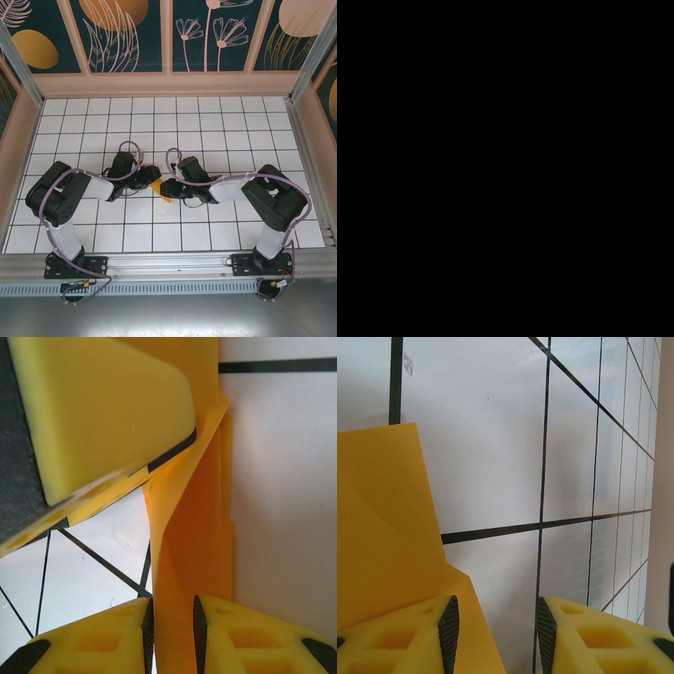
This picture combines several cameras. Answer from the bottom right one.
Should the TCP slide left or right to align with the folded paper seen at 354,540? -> left
